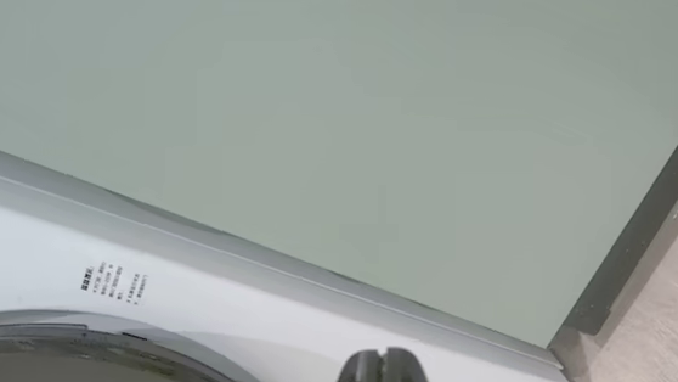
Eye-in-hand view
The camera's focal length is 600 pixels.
How far is the spot at [125, 7] to the spot at [58, 372]?
a: 0.038 meters
b: 0.075 meters
c: 0.291 meters
d: 0.148 meters
Answer: c: 0.291 meters
How far is the spot at [176, 262] to the spot at [255, 76]?
a: 0.267 meters
b: 0.103 meters
c: 0.166 meters
d: 0.064 meters
Answer: c: 0.166 meters
How far is the spot at [499, 346] to the spot at [609, 155]?
a: 0.222 meters
b: 0.115 meters
Answer: a: 0.222 meters
For this image, is the camera closer to the spot at [255, 76] or not, when compared with the spot at [671, 189]?
a: Yes
b: No
Answer: a: Yes
Looking at this photo, would you say the spot at [125, 7] is nearer to the camera than the spot at [499, 346]?
a: Yes
b: No
Answer: a: Yes
depth from camera for the spot at [176, 262]
a: 0.514 meters
b: 0.290 meters
Answer: a: 0.514 meters
